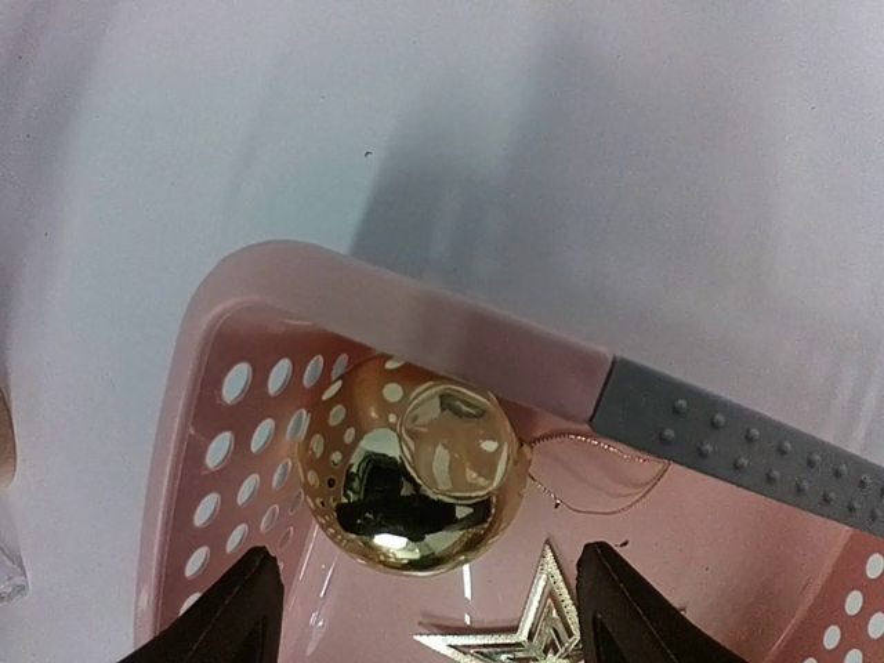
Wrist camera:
What side-to-side motion aligns the claw with the star ornament?
=> 41 mm to the right
Along the approach vector, what's the offset from the TCP to the star ornament?
=> 17 mm
whats the distance gripper tips -> the shiny gold ball
=> 26 mm
